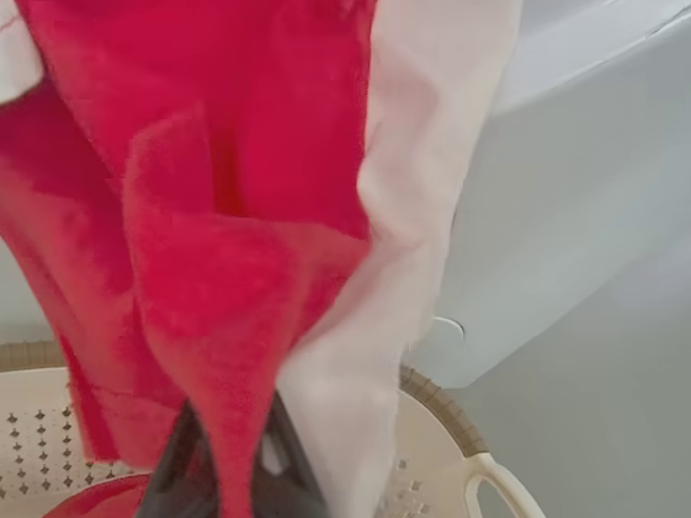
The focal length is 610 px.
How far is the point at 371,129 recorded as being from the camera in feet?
0.394

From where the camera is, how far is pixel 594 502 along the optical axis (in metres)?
0.488

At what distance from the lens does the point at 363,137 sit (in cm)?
12.0

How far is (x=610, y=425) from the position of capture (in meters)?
0.544

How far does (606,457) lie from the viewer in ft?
1.707

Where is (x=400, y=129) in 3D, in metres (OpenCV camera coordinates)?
(0.010, -0.025, 0.121)

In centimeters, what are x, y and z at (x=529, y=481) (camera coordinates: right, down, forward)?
(13.8, 17.1, 47.6)

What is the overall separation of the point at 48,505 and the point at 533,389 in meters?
0.398

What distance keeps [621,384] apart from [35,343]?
510mm

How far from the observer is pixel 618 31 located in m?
0.209

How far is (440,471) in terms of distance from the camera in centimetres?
29.6

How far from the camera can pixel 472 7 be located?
126 millimetres

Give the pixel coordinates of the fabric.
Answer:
(214, 172)
